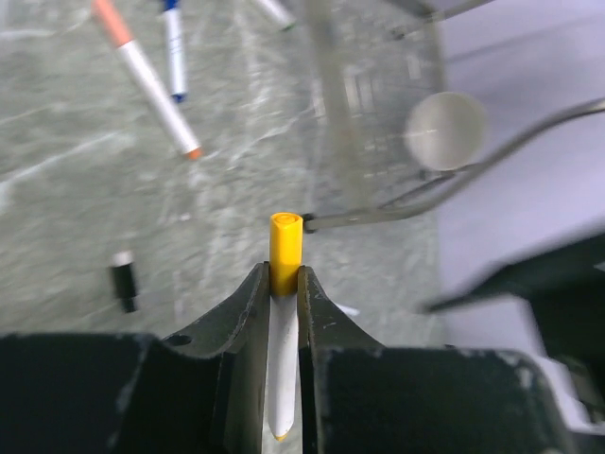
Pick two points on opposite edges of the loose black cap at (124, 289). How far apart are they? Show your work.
Real size: about 4.1 cm
Edge pixels: (119, 252), (128, 312)
Size in pixels = sqrt((128 - 119)^2 + (312 - 252)^2) = 61 px
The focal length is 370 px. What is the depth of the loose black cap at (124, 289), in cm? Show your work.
Depth = focal length * real size / size in pixels = 370 * 4.1 / 61 = 24.9 cm
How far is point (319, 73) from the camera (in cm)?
43.9
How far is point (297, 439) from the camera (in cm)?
37.6
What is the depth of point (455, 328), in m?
0.78
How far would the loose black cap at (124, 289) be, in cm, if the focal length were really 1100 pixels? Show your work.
Depth = focal length * real size / size in pixels = 1100 * 4.1 / 61 = 73.9 cm
